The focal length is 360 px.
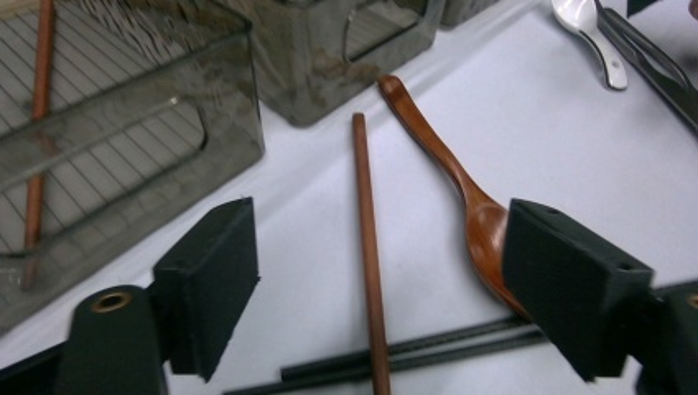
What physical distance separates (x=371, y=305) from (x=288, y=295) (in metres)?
0.04

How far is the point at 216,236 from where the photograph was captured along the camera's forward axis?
0.08 metres

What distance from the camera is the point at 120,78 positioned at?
23.5 cm

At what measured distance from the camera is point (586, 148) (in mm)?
234

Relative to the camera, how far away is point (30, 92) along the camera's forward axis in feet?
0.72

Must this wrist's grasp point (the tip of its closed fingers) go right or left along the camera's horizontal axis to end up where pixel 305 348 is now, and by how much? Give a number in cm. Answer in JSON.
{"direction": "left", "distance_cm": 2.8}

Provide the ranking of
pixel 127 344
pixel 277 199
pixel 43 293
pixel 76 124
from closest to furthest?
pixel 127 344
pixel 76 124
pixel 43 293
pixel 277 199

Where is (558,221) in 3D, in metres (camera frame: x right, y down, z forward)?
(0.049, 0.006, 0.083)

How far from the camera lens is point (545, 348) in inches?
6.13

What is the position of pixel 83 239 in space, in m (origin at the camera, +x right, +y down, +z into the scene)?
(-0.106, 0.017, 0.141)

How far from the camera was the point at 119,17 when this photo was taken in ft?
0.79

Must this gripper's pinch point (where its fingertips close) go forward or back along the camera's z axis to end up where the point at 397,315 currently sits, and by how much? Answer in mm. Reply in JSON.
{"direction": "forward", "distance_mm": 46}

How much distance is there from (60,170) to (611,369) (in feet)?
0.79

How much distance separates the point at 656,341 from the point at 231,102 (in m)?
0.16

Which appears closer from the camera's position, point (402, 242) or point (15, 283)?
point (15, 283)

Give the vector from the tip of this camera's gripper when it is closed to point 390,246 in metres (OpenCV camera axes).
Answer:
(0.011, 0.017, 0.066)

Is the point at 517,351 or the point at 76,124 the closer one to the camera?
the point at 76,124

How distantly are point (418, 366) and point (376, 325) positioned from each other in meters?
0.02

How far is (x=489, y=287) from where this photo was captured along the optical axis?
160mm

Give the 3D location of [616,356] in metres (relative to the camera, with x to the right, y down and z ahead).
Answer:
(0.052, 0.031, 0.069)

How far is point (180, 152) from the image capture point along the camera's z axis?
0.655 feet

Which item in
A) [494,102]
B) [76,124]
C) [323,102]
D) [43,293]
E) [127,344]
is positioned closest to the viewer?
[127,344]

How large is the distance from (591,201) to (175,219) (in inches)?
9.07

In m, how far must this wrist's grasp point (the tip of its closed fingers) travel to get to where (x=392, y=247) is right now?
0.07

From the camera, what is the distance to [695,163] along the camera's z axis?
0.23m

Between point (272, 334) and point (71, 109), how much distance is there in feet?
0.36

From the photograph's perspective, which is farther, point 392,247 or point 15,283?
point 392,247
